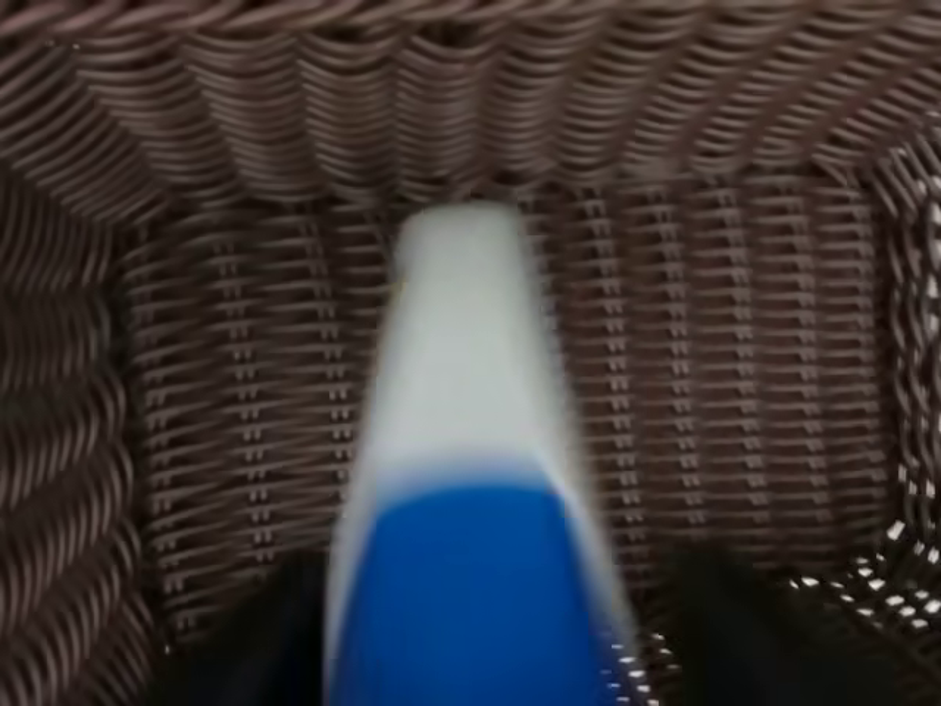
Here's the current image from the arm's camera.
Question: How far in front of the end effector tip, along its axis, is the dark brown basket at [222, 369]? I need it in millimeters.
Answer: Close to 125 mm.

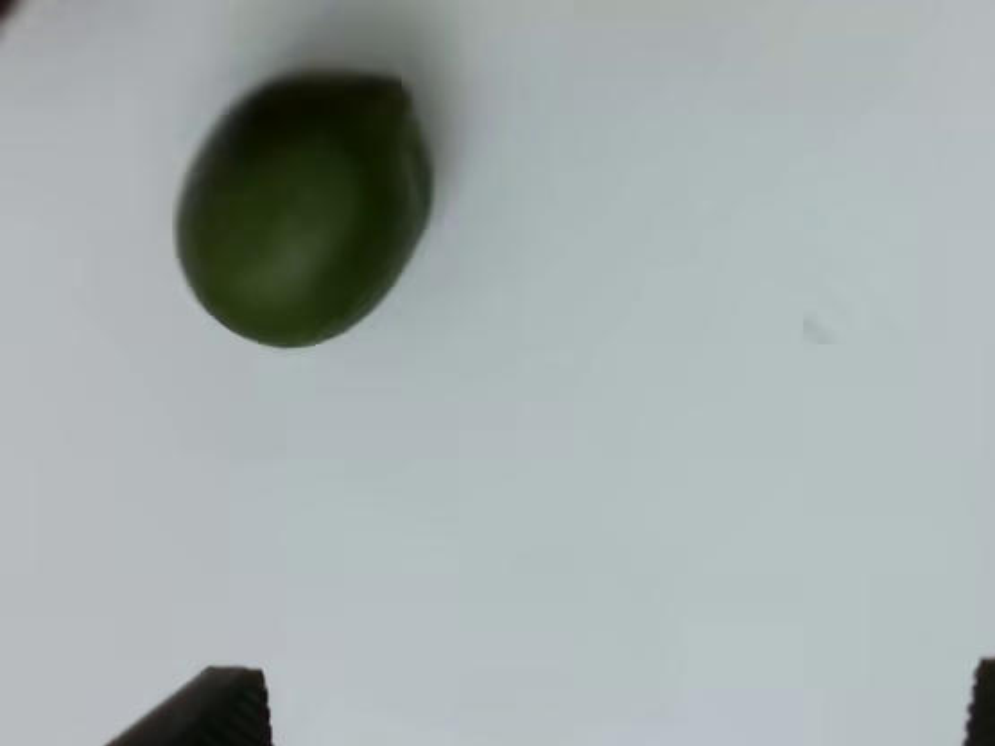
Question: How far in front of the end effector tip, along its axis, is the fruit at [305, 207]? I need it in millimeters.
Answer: Close to 137 mm.

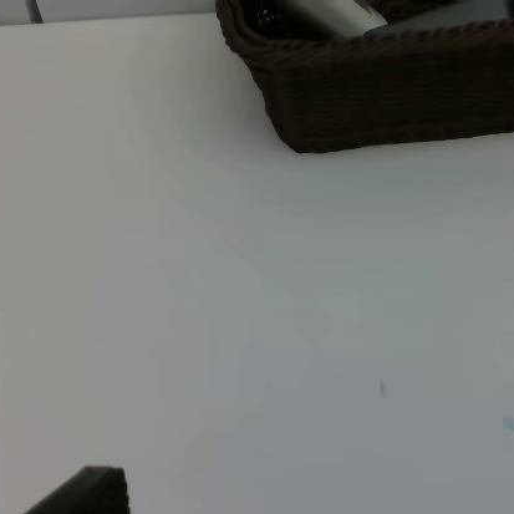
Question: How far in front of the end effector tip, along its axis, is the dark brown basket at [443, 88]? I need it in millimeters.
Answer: Close to 419 mm.

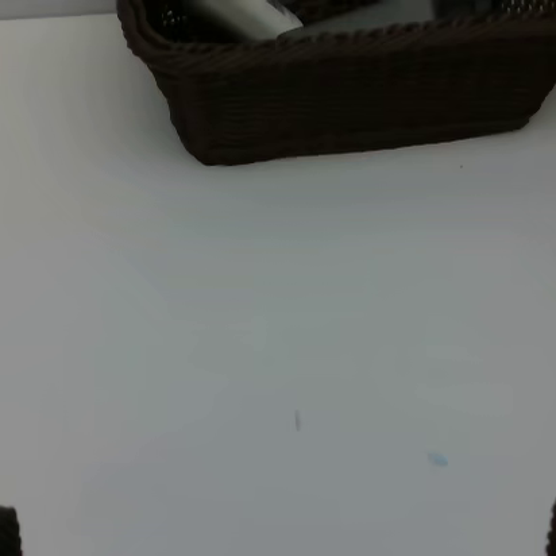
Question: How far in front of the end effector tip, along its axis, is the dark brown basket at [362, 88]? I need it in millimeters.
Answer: Close to 414 mm.

